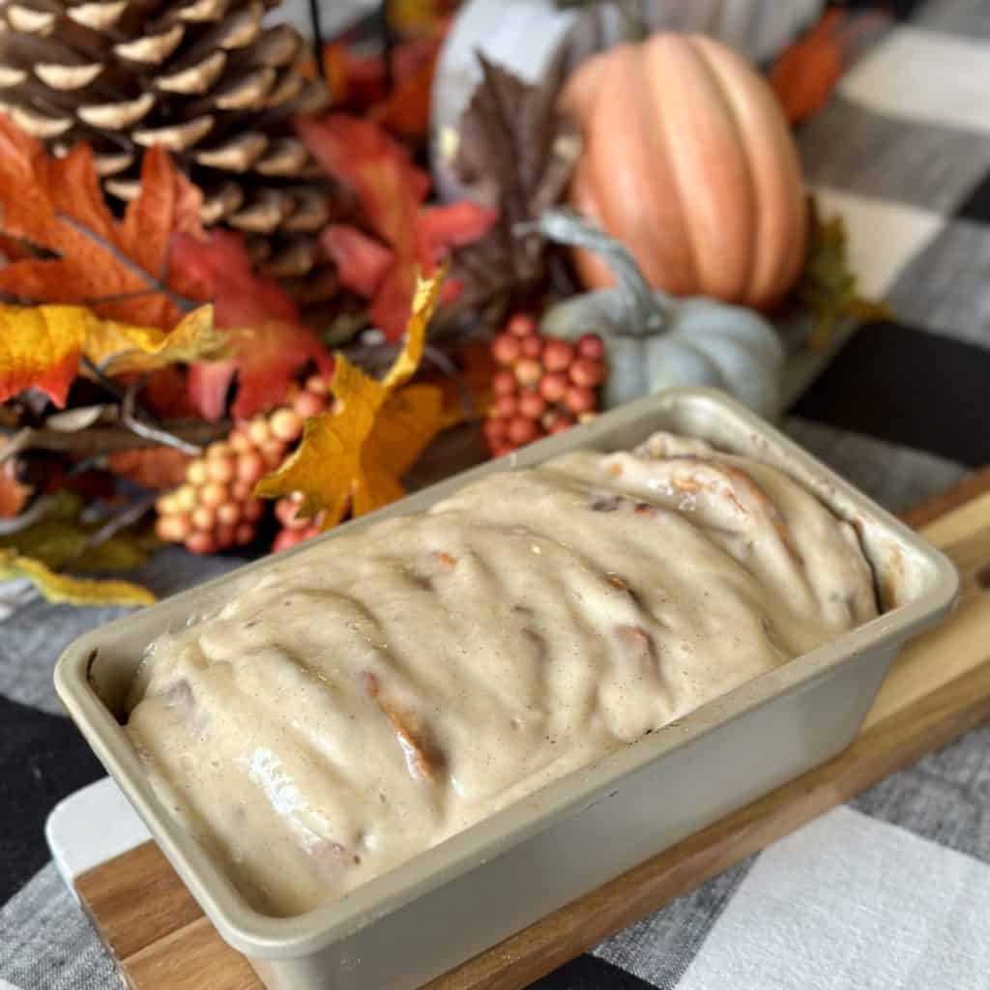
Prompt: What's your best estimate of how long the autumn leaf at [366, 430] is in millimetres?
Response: 86

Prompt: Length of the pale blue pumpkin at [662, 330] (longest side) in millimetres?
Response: 105

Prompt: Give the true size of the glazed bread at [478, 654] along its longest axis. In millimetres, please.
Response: 194

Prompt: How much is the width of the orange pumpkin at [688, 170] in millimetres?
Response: 92

